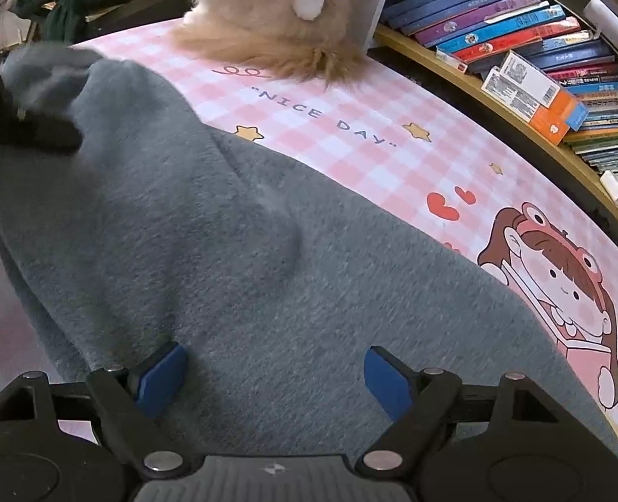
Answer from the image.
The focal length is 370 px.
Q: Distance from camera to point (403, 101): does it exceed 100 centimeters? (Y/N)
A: N.
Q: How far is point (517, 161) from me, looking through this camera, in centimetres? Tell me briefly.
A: 44.3 centimeters from the camera.
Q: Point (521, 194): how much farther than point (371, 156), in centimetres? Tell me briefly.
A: It's 5.9 centimeters farther away.
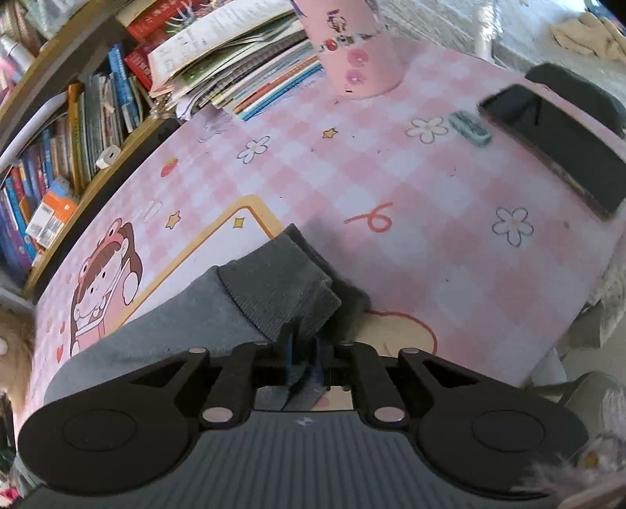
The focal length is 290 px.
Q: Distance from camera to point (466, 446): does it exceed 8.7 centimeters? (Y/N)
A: N.
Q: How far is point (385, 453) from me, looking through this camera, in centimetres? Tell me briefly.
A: 4.4 centimeters from the camera.
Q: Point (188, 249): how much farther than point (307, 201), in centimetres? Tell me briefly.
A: It's 4.1 centimeters farther away.
